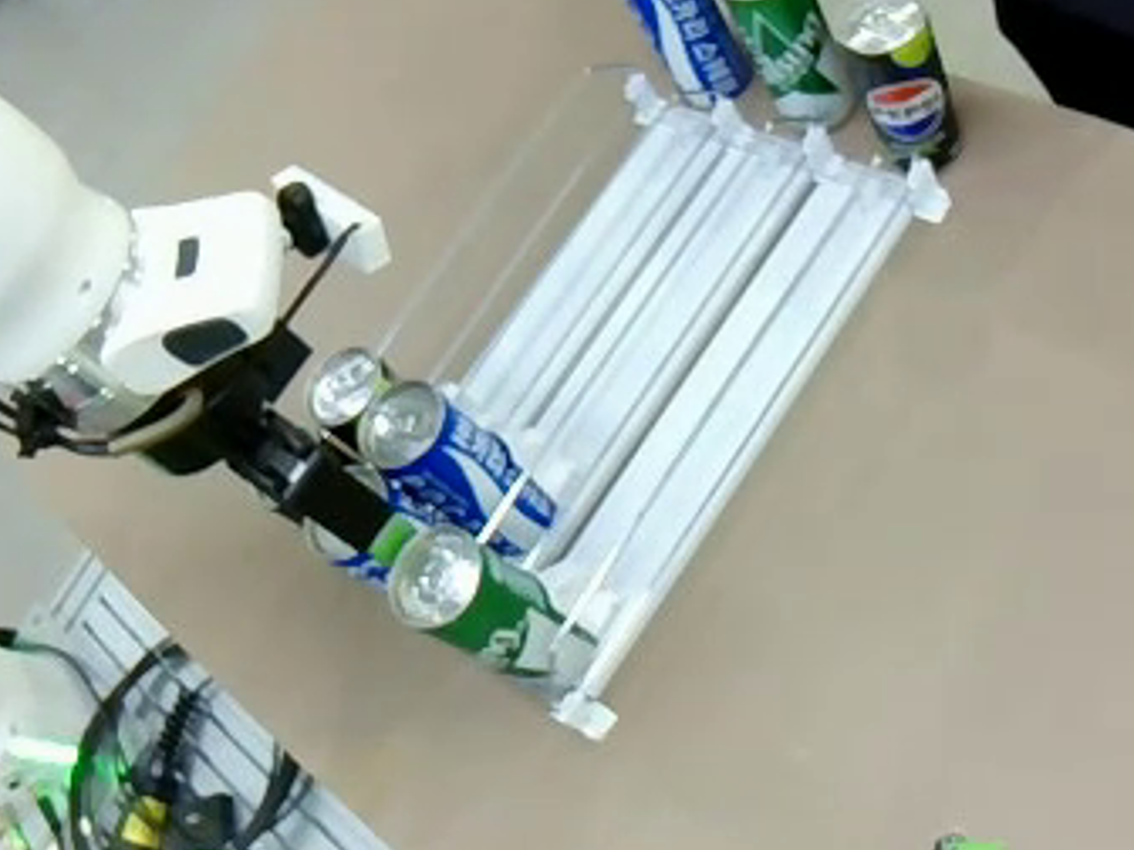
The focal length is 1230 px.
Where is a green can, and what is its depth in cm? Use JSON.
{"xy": [464, 595], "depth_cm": 56.9}
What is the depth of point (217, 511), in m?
0.863
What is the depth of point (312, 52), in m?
1.051
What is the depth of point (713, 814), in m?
0.624
